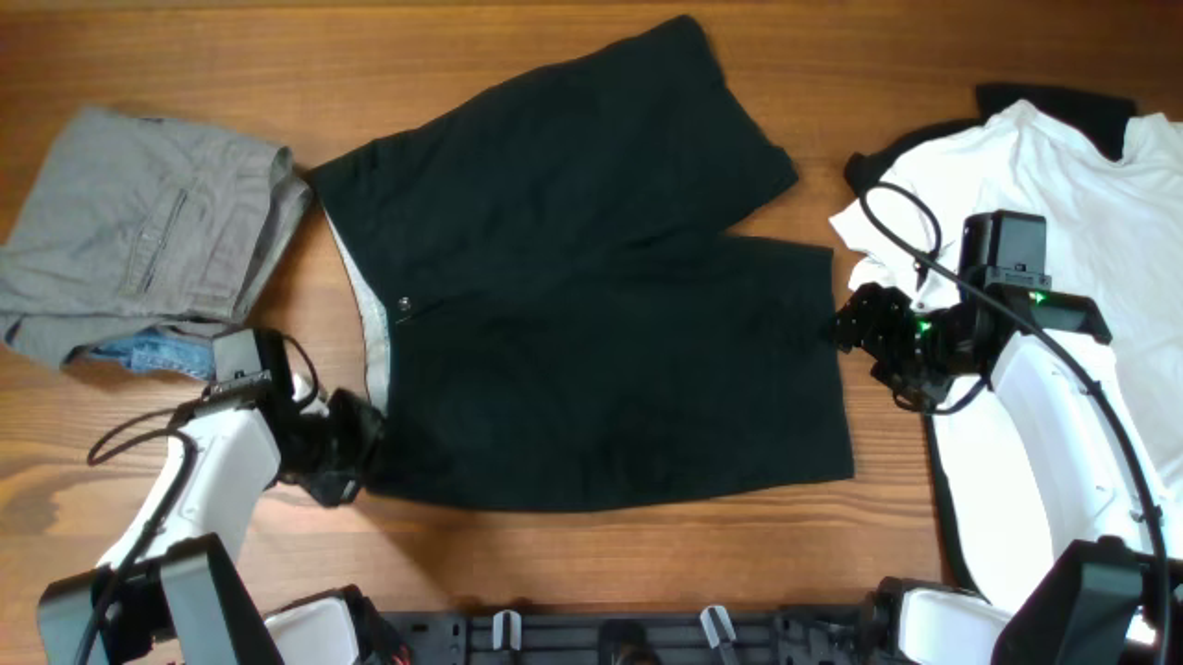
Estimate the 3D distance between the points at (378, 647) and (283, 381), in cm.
24.1
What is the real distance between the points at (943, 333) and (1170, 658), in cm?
29.4
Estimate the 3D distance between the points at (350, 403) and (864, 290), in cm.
49.0
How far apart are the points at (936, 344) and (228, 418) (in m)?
0.55
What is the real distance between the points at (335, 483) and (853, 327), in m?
0.50
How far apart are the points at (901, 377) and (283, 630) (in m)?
0.54
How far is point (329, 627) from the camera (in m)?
0.65
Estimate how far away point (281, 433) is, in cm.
64.8
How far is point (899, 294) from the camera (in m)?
0.75
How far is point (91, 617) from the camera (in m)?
0.43
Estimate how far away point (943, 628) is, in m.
0.61
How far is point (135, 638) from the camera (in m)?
0.47
